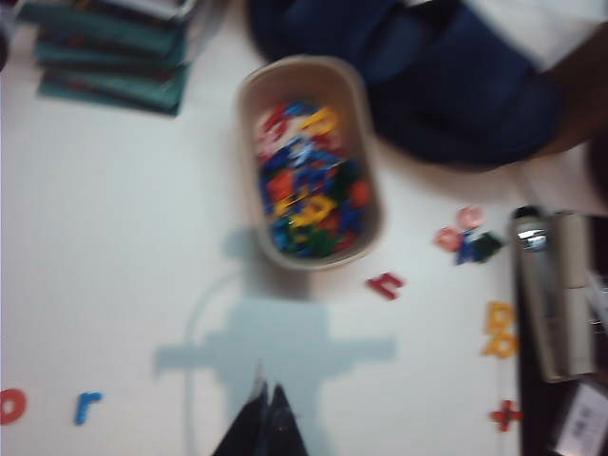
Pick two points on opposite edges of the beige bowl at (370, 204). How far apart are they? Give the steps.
Physical span ≈ 19.5 cm
Edges: (290, 57), (324, 269)
Span in the image = sqrt((324 - 290)^2 + (269 - 57)^2) = 215 px
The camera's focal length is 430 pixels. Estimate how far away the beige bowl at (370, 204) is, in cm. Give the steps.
Depth = focal length * physical span / span in the image = 430 * 19.5 / 215 = 39.0 cm
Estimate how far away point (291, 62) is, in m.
0.395
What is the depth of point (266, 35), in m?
0.441
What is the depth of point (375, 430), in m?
0.385
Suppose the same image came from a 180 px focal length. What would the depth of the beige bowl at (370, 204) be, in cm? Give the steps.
Depth = focal length * physical span / span in the image = 180 * 19.5 / 215 = 16.3 cm
